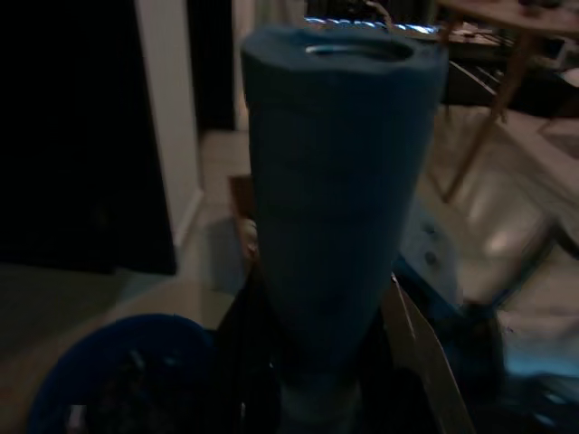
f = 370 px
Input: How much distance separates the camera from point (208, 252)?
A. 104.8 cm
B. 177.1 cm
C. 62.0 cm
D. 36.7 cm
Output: A
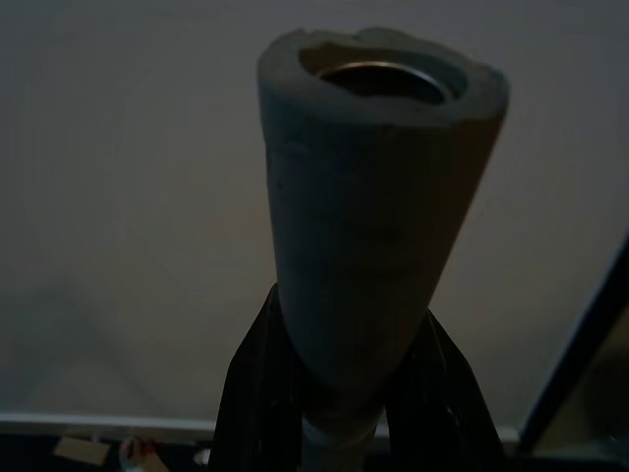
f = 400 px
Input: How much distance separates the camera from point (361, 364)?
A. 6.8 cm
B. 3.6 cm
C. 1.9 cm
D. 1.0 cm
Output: A
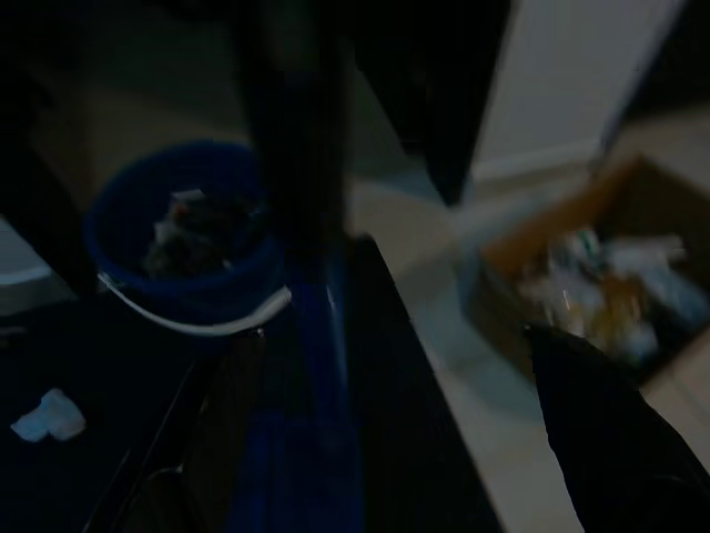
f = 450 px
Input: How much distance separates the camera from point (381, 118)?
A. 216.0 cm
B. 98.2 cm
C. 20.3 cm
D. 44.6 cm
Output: B
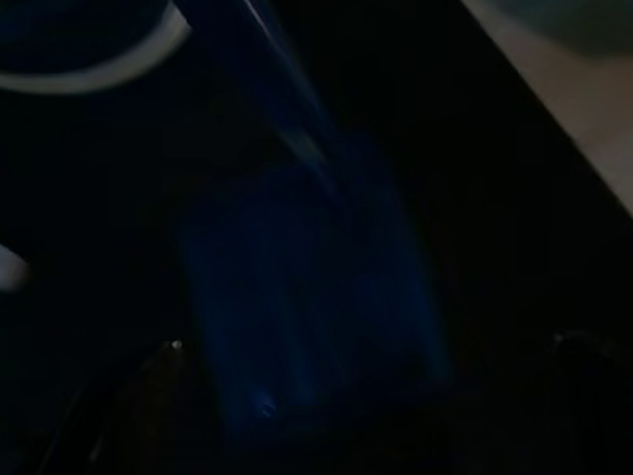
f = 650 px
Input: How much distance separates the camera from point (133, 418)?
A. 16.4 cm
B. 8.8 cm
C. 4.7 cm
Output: B
